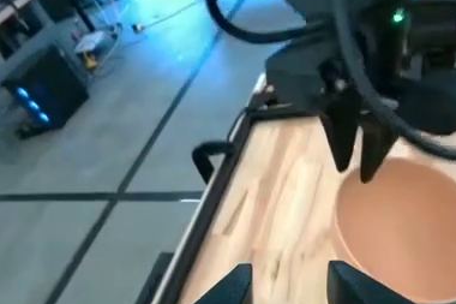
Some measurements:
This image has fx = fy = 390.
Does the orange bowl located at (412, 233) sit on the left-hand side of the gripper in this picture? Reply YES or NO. NO
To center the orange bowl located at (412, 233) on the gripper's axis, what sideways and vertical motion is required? It's 15.2 cm right and 10.0 cm down.
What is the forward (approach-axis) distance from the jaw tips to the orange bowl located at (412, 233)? 26.7 cm more.
